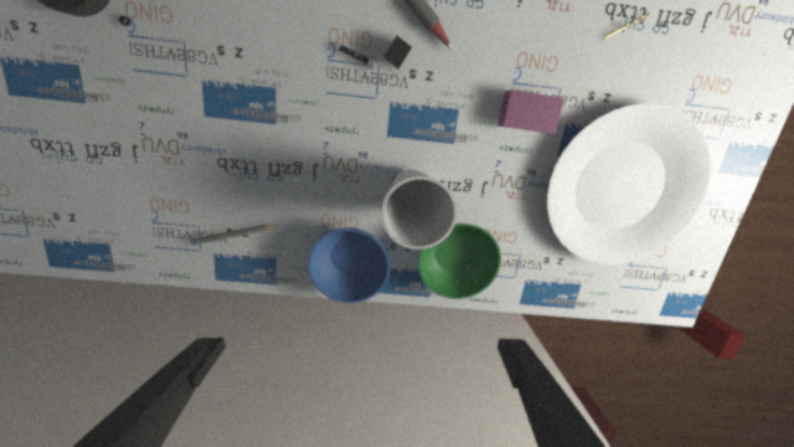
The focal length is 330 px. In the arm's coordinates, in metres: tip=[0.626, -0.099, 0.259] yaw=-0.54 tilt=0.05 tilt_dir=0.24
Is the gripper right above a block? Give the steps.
Block: at (397, 52)
Where the gripper would land: (379, 169)
Gap right in the image ≈ 0.022 m
Gap up in the image ≈ 0.134 m
Image right, in the arm's axes = (cos(yaw), sin(yaw)) = (cos(-0.54), sin(-0.54)) = (0.858, -0.514)
Image up, in the arm's axes = (-sin(yaw), cos(yaw)) = (0.514, 0.858)
Move = gap right × image right + gap up × image up = 0.022 × (0.858, -0.514) + 0.134 × (0.514, 0.858) = (0.088, 0.104) m
Goal = tip + move = (0.626, -0.099) + (0.088, 0.104) = (0.714, 0.005) m
Length of the move = √(0.088² + 0.104²) = 0.136 m
Lined up (within 0.02 m)? 0.136 ≥ 0.02, so no
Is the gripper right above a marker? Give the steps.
Marker: at (429, 20)
Where the gripper would land: (379, 169)
Gap right in the image ≈ 0.058 m
Gap up in the image ≈ 0.168 m
Image right, in the arm's axes = (cos(yaw), sin(yaw)) = (cos(-0.54), sin(-0.54)) = (0.858, -0.514)
Image up, in the arm's axes = (-sin(yaw), cos(yaw)) = (0.514, 0.858)
Move = gap right × image right + gap up × image up = 0.058 × (0.858, -0.514) + 0.168 × (0.514, 0.858) = (0.136, 0.114) m
Goal = tip + move = (0.626, -0.099) + (0.136, 0.114) = (0.762, 0.015) m
Length of the move = √(0.136² + 0.114²) = 0.177 m
Lined up (within 0.02 m)? 0.177 ≥ 0.02, so no
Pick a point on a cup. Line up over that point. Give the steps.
Cup: at (418, 210)
Where the gripper would land: (379, 169)
Gap right in the image ≈ 0.051 m
Gap up in the image ≈ -0.050 m
Image right, in the arm's axes = (cos(yaw), sin(yaw)) = (cos(-0.54), sin(-0.54)) = (0.858, -0.514)
Image up, in the arm's axes = (-sin(yaw), cos(yaw)) = (0.514, 0.858)
Move = gap right × image right + gap up × image up = 0.051 × (0.858, -0.514) + (-0.050) × (0.514, 0.858) = (0.018, -0.069) m
Goal = tip + move = (0.626, -0.099) + (0.018, -0.069) = (0.644, -0.168) m
Length of the move = √(0.018² + (-0.069)²) = 0.071 m
Already lined up (within 0.02 m)? 0.071 ≥ 0.02, so no
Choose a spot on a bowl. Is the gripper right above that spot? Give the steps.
Bowl: at (349, 265)
Where the gripper would land: (379, 169)
Gap right in the image ≈ -0.045 m
Gap up in the image ≈ -0.133 m
Image right, in the arm's axes = (cos(yaw), sin(yaw)) = (cos(-0.54), sin(-0.54)) = (0.858, -0.514)
Image up, in the arm's axes = (-sin(yaw), cos(yaw)) = (0.514, 0.858)
Move = gap right × image right + gap up × image up = -0.045 × (0.858, -0.514) + (-0.133) × (0.514, 0.858) = (-0.107, -0.091) m
Goal = tip + move = (0.626, -0.099) + (-0.107, -0.091) = (0.519, -0.190) m
Length of the move = √((-0.107)² + (-0.091)²) = 0.140 m
Lined up (within 0.02 m)? 0.140 ≥ 0.02, so no
